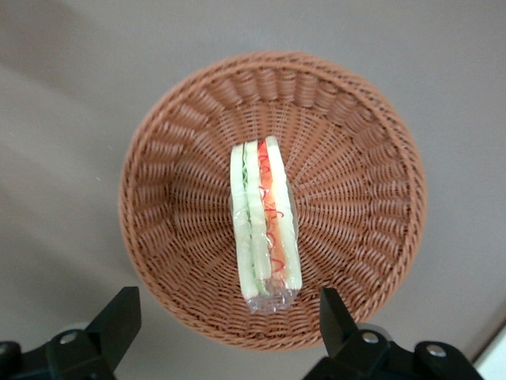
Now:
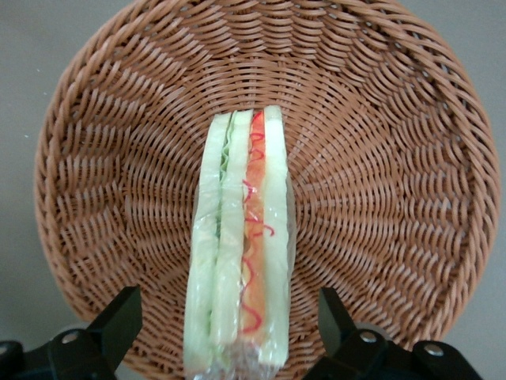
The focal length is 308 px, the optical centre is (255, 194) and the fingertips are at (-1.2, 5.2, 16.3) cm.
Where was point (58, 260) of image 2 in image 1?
[139, 259]
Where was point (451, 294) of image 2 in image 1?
[406, 242]
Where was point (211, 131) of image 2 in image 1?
[232, 158]
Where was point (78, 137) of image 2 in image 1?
[144, 174]
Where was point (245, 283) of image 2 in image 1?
[271, 245]
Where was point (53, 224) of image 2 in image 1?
[134, 234]
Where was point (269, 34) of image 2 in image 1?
[262, 91]
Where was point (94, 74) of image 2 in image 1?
[154, 132]
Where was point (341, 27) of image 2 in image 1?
[307, 82]
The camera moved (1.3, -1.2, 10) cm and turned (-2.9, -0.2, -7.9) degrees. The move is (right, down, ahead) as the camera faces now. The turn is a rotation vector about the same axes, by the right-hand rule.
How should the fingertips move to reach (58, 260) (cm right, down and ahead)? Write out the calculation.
Match in image 1: (139, 259)
Lens distortion: small
Corrected for the turn = (139, 259) rotated by (2.9, 0.2, 7.9) degrees = (134, 227)
Disparity in x = 134 − 58 = 76 px
Pixels from centre = 134 − 255 = -121 px
Depth = (focal length × move right − pixels from centre × move ahead) / disparity = (308 × 1.3 − (-121) × 10) / 76 = (400.4 − (-1210)) / 76 = 1610.4 / 76 = 21.2 cm
Right of the camera ≈ -13.7 cm
Down from the camera ≈ 4.6 cm
From the fingertips = (right, down, depth) − fingertips = (-13.7, 4.6, 21.2) − (-1.2, 5.2, 16.3) = (-12.5, -0.6, 4.9) cm
Between the fingers? no
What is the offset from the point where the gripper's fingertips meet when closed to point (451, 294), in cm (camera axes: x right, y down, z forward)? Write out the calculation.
Match in image 1: (406, 242)
Lens distortion: small
Corrected for the turn = (406, 242) rotated by (2.9, 0.2, 7.9) degrees = (399, 246)
Disparity in x = 399 − 451 = -52 px
Pixels from centre = 399 − 255 = 144 px
Depth = (focal length × move right − pixels from centre × move ahead) / disparity = (308 × 1.3 − 144 × 10) / (-52) = (400.4 − 1440) / (-52) = -1039.6 / (-52) = 20.0 cm
Right of the camera ≈ 12.9 cm
Down from the camera ≈ 6.6 cm
From the fingertips = (right, down, depth) − fingertips = (12.9, 6.6, 20.0) − (-1.2, 5.2, 16.3) = (14.1, 1.4, 3.7) cm
Between the fingers? no
